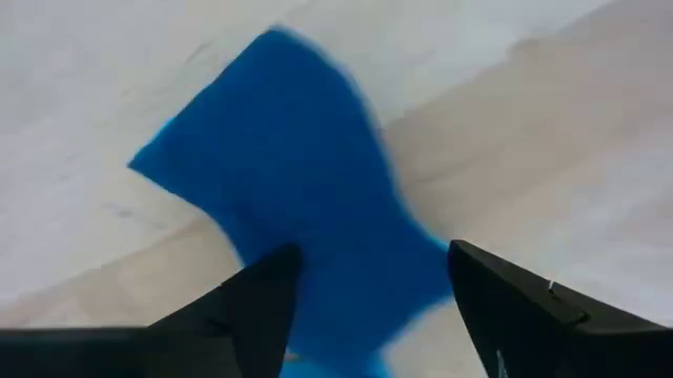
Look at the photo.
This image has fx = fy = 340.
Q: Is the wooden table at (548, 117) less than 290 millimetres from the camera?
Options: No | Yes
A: Yes
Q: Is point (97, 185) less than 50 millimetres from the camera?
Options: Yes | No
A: No
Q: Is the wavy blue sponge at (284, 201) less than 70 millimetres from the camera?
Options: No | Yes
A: No
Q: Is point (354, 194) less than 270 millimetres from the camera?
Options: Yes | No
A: Yes
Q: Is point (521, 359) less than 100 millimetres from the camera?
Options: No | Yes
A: Yes
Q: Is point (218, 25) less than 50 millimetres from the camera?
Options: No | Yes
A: No
